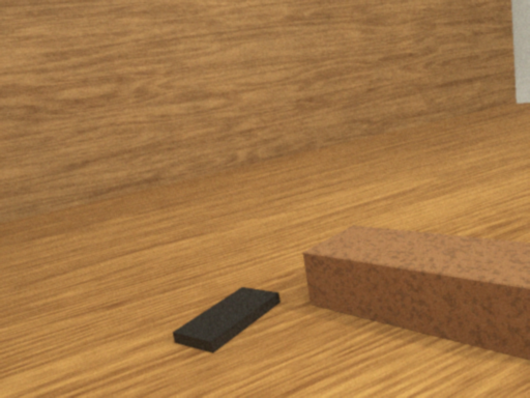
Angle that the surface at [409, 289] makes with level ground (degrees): 90 deg
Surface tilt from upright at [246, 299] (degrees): 90 deg
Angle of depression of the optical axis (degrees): 13 deg
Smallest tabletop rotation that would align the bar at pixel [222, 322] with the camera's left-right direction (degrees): 53 deg
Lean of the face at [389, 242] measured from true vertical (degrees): 90 deg
